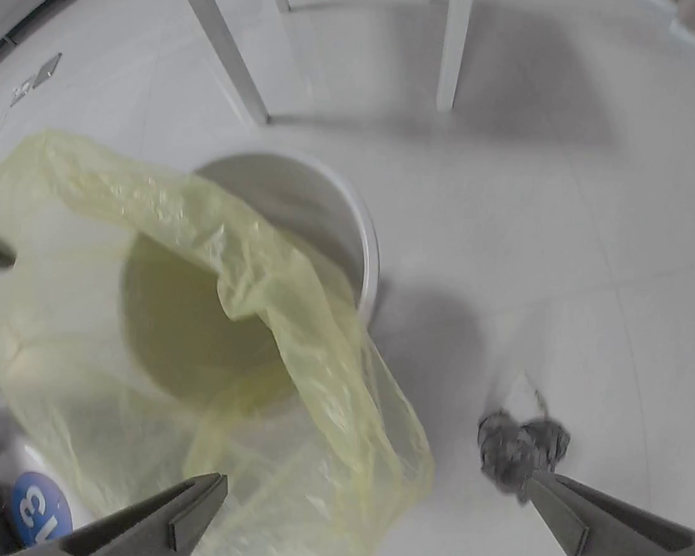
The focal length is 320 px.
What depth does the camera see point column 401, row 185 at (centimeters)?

Around 50.8 centimetres.

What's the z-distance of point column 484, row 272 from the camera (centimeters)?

Around 45.4 centimetres.

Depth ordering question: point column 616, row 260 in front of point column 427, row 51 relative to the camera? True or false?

True.

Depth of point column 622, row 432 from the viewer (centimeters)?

Around 35.7 centimetres.

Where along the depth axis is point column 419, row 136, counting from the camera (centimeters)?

Around 52.9 centimetres.

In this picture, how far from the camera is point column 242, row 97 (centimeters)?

Around 52.0 centimetres.

